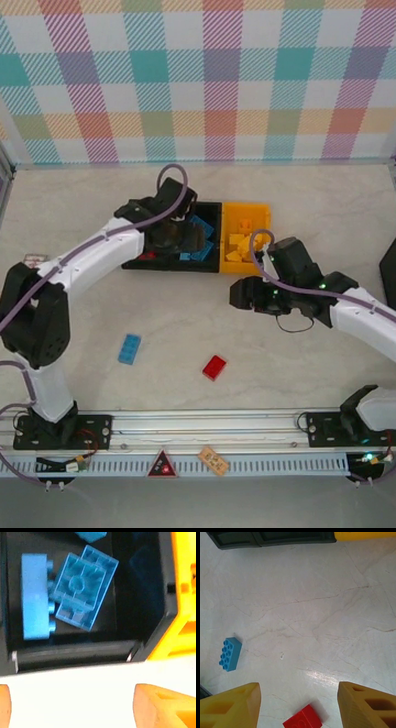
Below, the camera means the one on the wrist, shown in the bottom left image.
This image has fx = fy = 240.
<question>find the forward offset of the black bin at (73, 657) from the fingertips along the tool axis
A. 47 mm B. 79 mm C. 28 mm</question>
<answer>B</answer>
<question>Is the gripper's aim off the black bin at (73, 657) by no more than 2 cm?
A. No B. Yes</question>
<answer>A</answer>
